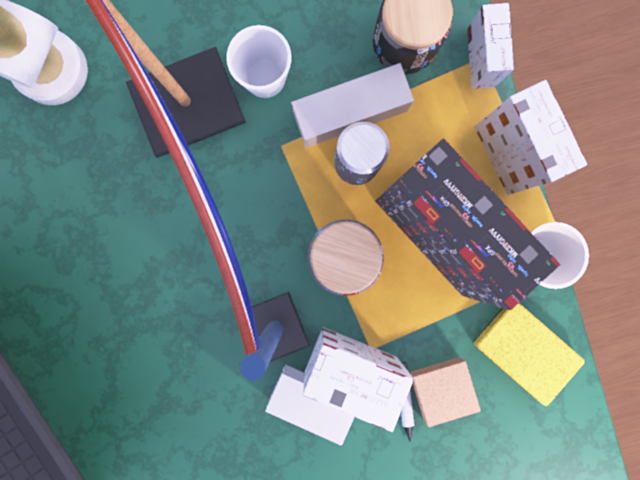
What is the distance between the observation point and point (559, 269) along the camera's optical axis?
0.851 m

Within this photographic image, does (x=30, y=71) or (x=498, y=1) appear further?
(x=498, y=1)

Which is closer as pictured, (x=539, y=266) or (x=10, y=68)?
(x=539, y=266)

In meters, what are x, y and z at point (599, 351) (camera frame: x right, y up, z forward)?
(0.565, -0.225, 1.499)

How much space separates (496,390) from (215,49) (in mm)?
521

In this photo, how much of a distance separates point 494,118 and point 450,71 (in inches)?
4.74

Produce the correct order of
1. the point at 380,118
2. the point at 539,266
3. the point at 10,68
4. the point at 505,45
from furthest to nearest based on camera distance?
1. the point at 380,118
2. the point at 505,45
3. the point at 10,68
4. the point at 539,266

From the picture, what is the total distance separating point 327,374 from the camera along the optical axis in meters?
0.724

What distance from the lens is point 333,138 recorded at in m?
0.882

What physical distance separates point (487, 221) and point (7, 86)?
0.592 meters

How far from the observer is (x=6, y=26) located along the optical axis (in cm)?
70.8

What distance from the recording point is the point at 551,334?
85.0cm

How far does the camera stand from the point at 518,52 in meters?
1.510

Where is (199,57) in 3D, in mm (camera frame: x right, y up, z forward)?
(-141, 214, 869)

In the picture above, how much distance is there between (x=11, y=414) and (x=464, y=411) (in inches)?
20.63

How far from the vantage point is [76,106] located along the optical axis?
88.3cm

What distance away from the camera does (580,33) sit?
59.48 inches
